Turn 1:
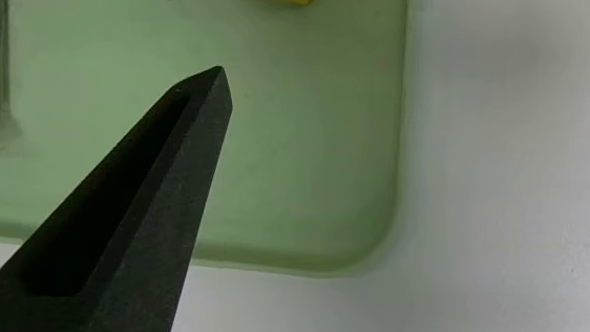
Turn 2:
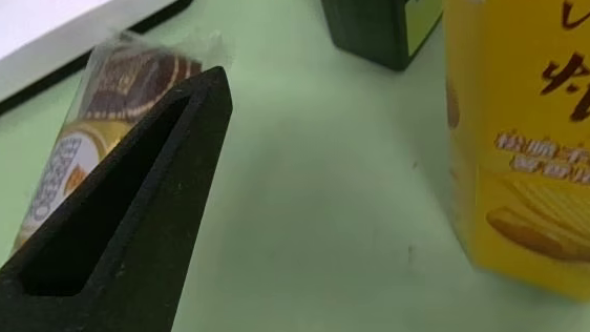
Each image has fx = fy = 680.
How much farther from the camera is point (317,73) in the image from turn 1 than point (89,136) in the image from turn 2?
5.4 cm
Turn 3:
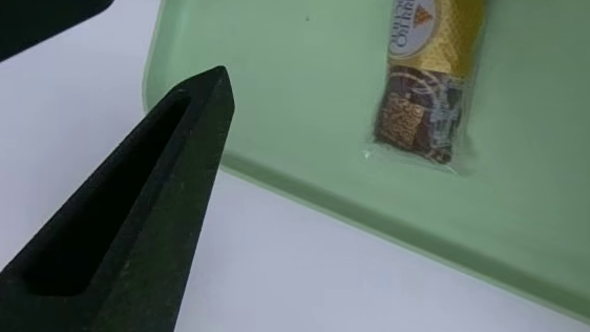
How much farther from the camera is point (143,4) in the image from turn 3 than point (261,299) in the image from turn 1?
11.8 cm
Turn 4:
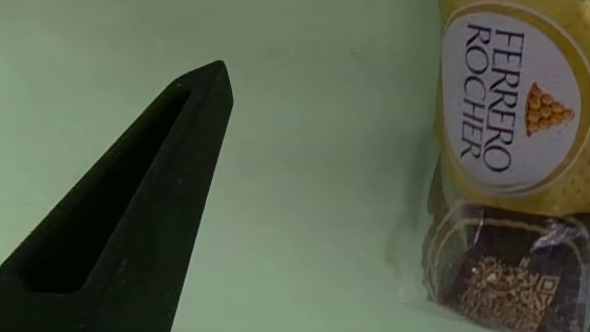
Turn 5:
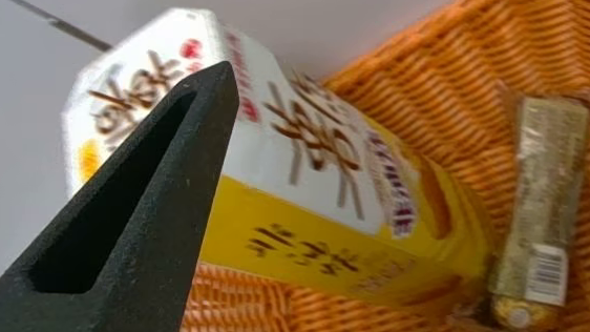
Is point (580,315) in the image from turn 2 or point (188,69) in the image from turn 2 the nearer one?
point (580,315) in the image from turn 2
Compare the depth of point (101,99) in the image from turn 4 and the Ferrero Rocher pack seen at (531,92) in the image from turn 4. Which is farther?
point (101,99) in the image from turn 4
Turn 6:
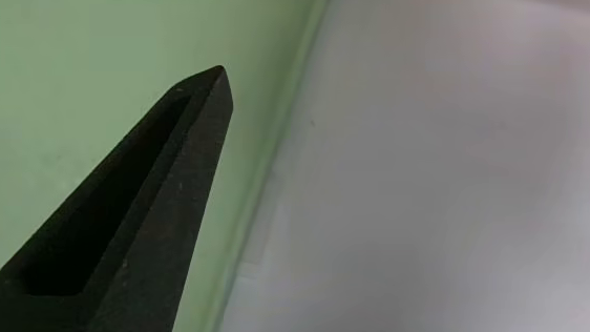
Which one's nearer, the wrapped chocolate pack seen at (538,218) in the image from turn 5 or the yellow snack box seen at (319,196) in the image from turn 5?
the yellow snack box
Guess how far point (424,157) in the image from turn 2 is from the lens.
24.7 cm
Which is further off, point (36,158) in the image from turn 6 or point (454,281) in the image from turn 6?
point (36,158) in the image from turn 6
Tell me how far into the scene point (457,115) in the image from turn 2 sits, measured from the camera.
15.1 cm
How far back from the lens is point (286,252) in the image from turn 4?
19.6 cm
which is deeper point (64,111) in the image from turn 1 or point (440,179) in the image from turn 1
point (64,111) in the image from turn 1
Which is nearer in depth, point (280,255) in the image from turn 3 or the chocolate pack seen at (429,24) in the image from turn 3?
the chocolate pack seen at (429,24) in the image from turn 3
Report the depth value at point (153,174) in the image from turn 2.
9.5 cm
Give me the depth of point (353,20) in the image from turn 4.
16.3 cm
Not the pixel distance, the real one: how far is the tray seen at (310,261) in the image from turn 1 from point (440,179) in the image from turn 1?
6.6 cm
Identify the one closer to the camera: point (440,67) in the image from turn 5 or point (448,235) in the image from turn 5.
point (448,235) in the image from turn 5
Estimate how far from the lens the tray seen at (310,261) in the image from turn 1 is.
29.5 cm
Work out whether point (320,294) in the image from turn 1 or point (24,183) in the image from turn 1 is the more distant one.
point (24,183) in the image from turn 1
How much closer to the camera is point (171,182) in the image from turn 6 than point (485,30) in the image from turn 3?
19.7 cm
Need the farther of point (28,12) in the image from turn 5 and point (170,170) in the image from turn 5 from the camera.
point (28,12) in the image from turn 5
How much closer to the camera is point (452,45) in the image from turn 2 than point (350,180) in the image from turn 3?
20.8 cm
